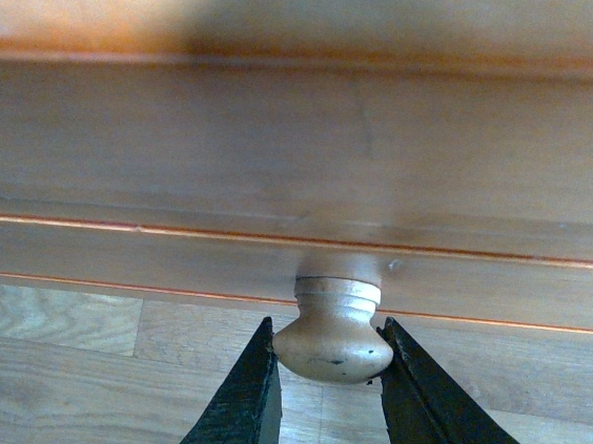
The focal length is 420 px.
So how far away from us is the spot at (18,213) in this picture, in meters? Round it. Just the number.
0.07

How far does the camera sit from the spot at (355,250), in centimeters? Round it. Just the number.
7

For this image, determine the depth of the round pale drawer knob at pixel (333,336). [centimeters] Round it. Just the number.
8

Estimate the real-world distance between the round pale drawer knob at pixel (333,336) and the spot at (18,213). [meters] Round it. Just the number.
0.06

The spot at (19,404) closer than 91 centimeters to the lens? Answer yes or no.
Yes.

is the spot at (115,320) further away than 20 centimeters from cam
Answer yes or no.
Yes.

